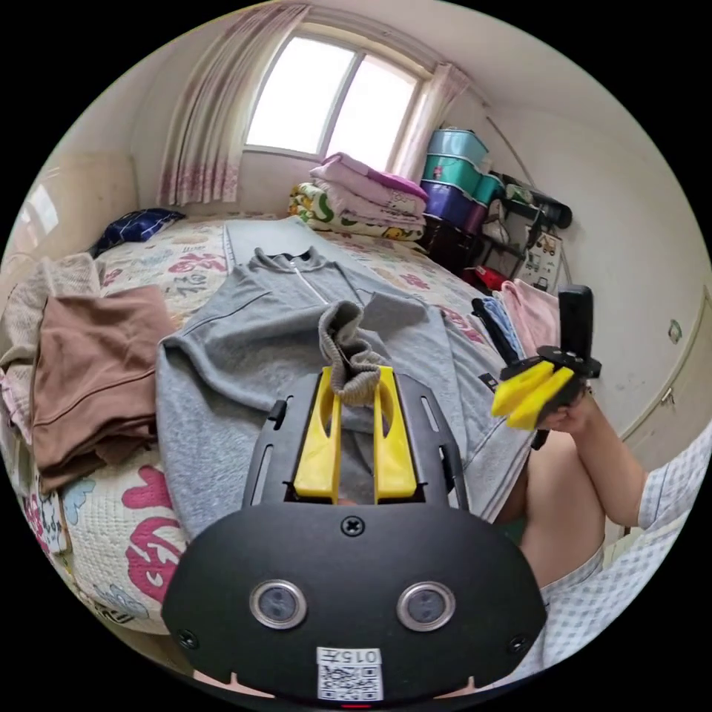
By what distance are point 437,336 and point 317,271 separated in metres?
0.439

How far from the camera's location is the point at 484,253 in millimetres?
2168

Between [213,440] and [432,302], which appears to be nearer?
[213,440]

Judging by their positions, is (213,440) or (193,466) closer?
(193,466)

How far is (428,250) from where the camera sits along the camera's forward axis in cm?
189.6

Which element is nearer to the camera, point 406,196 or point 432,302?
point 432,302

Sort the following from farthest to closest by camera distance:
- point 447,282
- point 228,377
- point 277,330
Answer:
point 447,282 → point 277,330 → point 228,377

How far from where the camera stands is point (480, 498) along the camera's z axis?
0.246 meters

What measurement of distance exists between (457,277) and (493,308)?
2.922 ft

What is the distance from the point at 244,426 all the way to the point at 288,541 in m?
0.255

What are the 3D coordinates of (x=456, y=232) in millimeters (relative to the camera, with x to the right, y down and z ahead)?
(1081, -1428, 1878)

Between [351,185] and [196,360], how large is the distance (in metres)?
1.538

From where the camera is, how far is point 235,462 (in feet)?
0.674

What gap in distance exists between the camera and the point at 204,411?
0.236 meters

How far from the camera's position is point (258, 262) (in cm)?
58.0

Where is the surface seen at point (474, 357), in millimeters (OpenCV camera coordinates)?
(335, -14, 547)

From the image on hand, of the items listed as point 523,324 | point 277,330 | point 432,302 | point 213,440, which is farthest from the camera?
point 432,302

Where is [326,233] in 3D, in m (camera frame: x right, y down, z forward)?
(-0.217, -0.887, 1.272)

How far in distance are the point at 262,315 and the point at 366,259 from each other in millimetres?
782

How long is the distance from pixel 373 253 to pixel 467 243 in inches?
64.66

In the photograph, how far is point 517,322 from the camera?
0.636 meters

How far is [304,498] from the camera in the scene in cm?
6.1

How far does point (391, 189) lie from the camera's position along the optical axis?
49.49 inches
